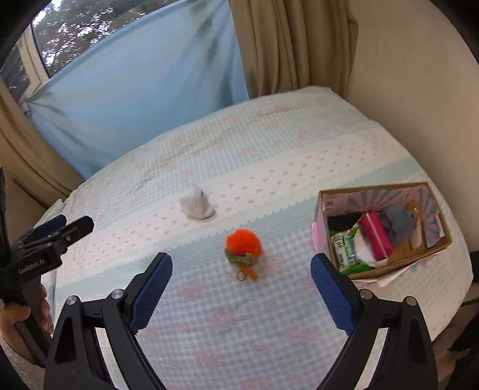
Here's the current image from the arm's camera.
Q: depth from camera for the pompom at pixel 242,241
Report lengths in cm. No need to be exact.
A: 36 cm
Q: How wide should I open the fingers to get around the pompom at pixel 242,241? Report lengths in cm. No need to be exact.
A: 7 cm
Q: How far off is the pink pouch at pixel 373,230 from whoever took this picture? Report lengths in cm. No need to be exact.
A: 29 cm
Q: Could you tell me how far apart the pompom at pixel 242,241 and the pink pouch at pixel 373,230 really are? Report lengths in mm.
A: 267 mm
